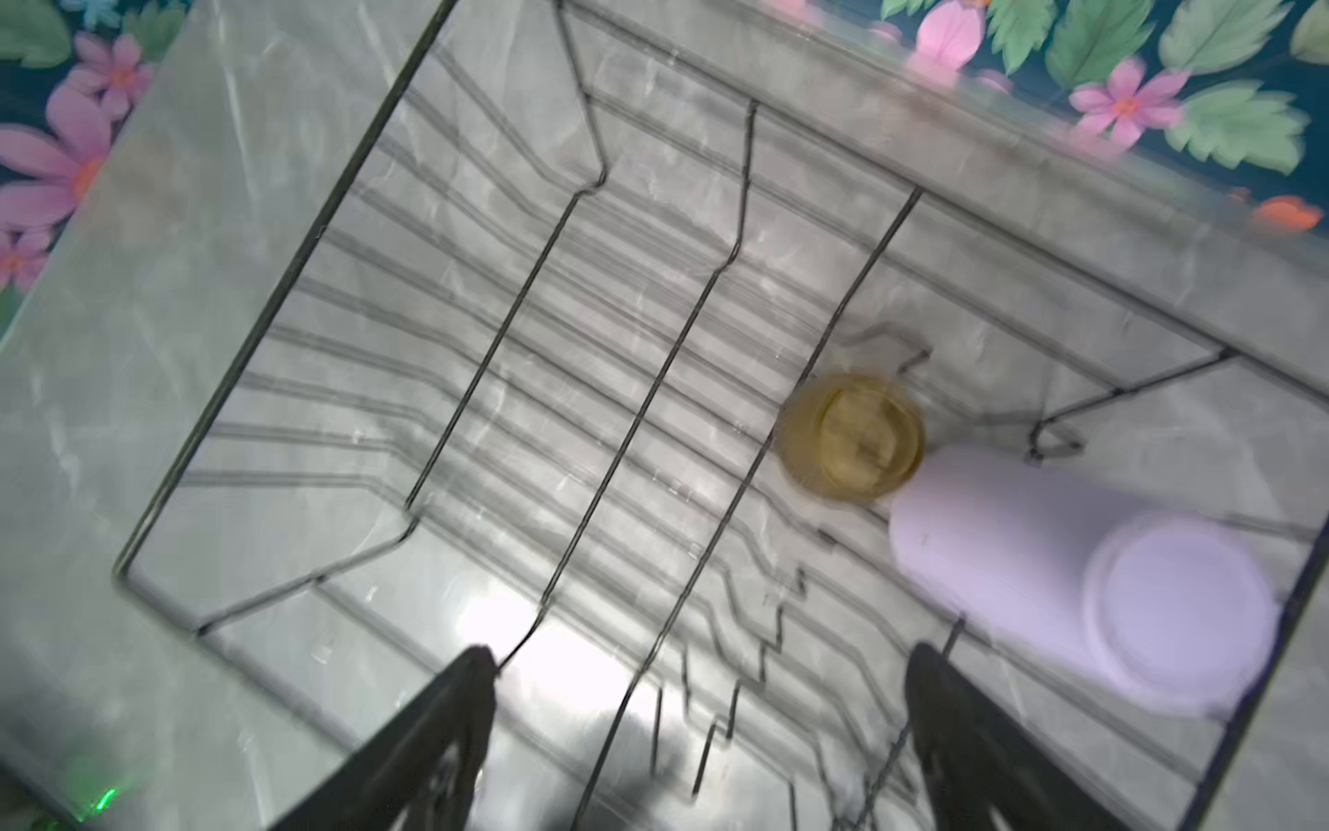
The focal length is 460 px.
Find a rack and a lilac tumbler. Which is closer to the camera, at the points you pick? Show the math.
Rack: pixel (523, 359), depth ≈ 33.0 cm
Lilac tumbler: pixel (1128, 586), depth ≈ 14.7 cm
Depths: 14.7 < 33.0
Answer: lilac tumbler
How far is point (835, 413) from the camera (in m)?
0.208
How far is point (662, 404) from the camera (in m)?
0.320
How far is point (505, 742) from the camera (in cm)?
31.0
